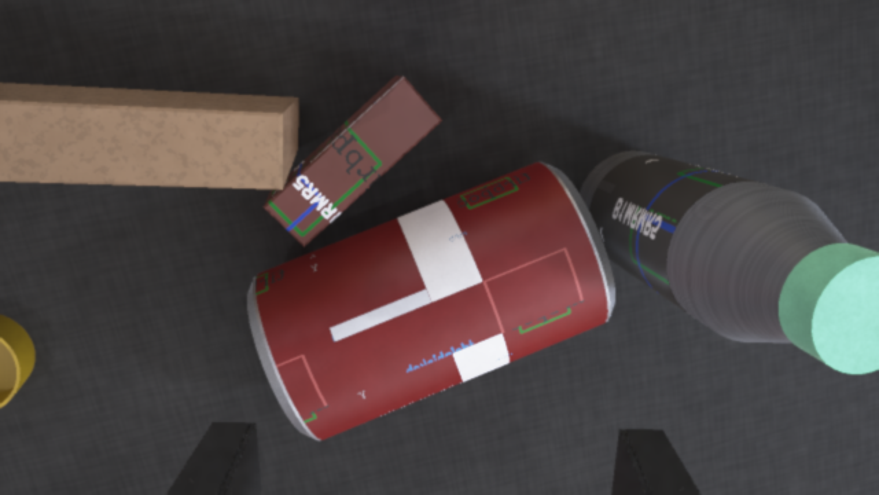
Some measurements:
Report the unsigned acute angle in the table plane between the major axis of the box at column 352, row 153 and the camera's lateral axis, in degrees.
41
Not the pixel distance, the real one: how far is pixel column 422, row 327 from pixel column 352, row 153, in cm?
7
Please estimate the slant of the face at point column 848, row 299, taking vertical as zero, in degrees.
90
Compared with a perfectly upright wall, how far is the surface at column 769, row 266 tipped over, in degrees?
21
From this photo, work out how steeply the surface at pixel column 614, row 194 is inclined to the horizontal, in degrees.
90
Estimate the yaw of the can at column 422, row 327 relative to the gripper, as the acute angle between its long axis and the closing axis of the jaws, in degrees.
21
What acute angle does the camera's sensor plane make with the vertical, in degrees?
73
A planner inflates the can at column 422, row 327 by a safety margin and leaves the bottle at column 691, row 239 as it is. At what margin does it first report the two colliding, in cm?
1
